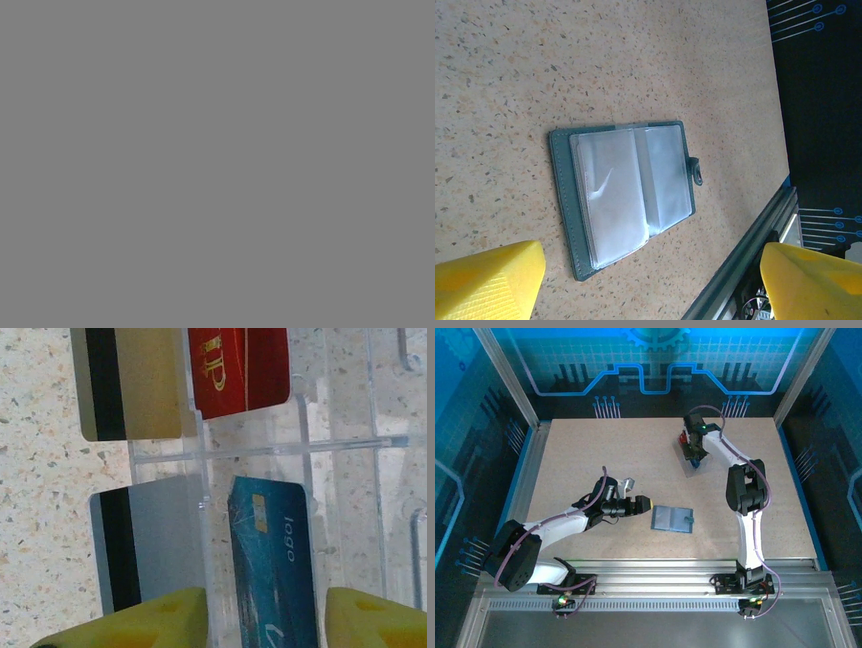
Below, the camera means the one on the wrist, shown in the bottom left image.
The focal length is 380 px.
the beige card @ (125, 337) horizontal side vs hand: Left.
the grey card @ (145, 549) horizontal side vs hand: Left.
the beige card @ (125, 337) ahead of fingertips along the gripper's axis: 5.8 centimeters.
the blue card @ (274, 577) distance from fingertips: 1.2 centimeters.
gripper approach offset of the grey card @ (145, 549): 3.1 centimeters.
